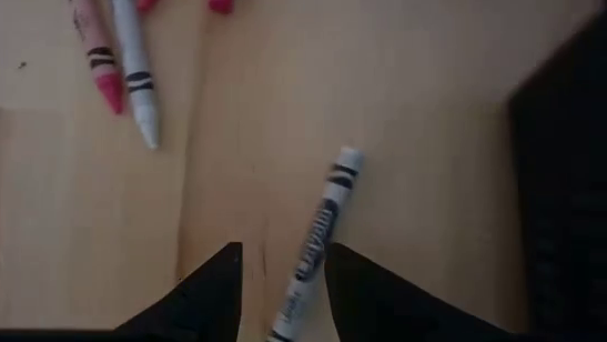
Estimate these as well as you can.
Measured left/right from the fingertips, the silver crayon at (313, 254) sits 1.0 cm right.
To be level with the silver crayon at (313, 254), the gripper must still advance 1.1 cm.
